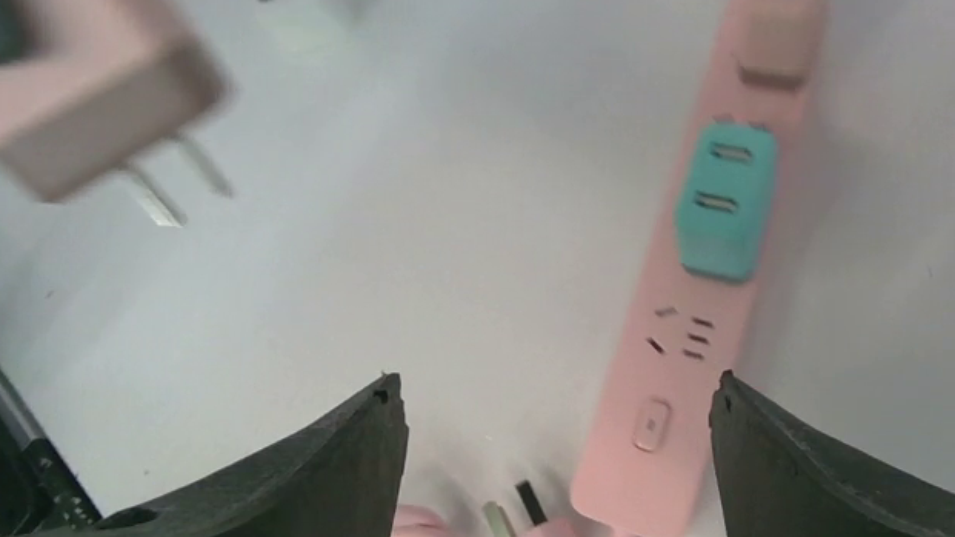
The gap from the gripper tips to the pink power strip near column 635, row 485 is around 4.0 inches.
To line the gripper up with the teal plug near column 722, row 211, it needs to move 2.0 inches right.
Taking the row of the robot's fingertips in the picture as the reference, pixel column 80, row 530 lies below it.
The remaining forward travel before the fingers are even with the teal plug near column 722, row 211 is 3.0 inches.
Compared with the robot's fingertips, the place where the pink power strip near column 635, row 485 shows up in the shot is lower.
